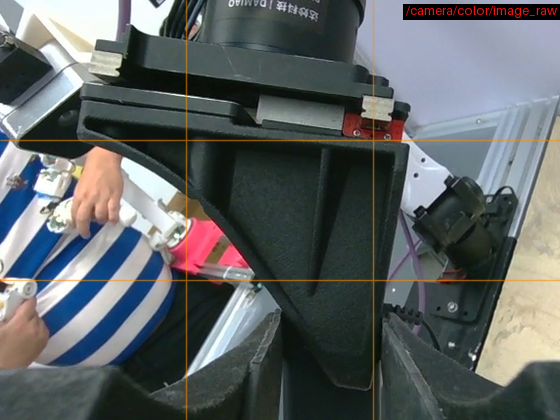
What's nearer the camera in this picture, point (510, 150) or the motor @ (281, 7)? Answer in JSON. {"result": "motor @ (281, 7)"}
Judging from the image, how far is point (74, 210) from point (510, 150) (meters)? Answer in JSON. {"result_m": 0.744}
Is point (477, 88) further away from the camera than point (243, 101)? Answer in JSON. {"result": true}
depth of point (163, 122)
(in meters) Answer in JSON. {"result_m": 0.120}
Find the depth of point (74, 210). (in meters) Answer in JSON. {"result_m": 0.801}
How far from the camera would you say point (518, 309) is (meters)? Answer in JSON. {"result_m": 0.467}
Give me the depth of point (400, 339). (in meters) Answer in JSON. {"result_m": 0.116}
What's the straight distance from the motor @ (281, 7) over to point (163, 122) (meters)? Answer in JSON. {"result_m": 0.051}
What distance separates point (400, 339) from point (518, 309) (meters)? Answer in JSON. {"result_m": 0.438}
